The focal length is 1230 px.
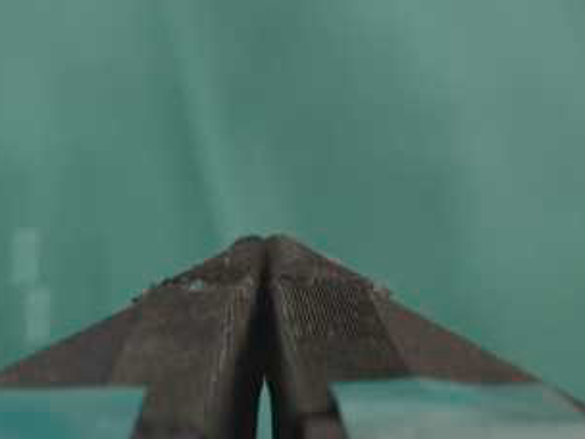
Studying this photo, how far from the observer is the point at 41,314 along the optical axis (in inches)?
16.72

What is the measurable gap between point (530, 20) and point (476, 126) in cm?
8.2

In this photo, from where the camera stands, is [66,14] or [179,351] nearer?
[179,351]

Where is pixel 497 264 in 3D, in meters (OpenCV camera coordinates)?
(0.077, 0.017, 0.465)

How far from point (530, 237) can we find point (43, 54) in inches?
8.50

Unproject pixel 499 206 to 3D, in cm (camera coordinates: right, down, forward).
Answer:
(8.1, -0.5, 48.7)

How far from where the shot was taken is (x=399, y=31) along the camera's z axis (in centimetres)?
55.5

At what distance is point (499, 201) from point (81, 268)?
0.167 metres

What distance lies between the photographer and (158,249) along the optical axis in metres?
0.450

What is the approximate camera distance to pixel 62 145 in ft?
1.583

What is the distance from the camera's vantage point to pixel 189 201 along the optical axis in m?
0.469

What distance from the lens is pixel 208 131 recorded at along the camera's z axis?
496mm

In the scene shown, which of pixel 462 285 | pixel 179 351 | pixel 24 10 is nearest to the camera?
pixel 179 351

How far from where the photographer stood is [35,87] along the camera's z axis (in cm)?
50.3

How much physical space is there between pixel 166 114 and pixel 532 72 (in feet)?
0.542

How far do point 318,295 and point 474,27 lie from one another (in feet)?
1.514

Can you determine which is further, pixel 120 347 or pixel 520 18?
pixel 520 18

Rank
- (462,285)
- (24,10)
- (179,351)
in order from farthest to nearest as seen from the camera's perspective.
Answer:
(24,10) → (462,285) → (179,351)

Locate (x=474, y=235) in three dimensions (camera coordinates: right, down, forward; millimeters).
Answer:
(70, 6, 474)

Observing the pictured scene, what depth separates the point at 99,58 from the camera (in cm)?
52.0

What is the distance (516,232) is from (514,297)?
0.033 meters

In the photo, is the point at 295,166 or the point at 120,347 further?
the point at 295,166

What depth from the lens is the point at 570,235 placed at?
0.480 m
